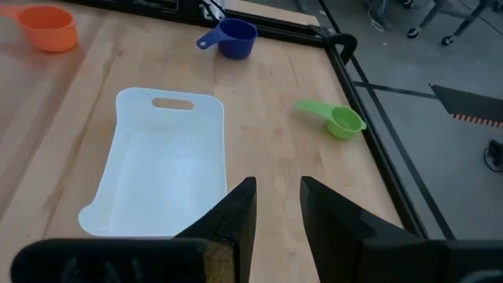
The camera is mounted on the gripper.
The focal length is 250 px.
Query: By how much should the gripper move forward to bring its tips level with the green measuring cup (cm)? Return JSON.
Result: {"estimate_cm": 37.7}
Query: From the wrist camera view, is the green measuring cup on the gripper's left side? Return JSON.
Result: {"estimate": false}
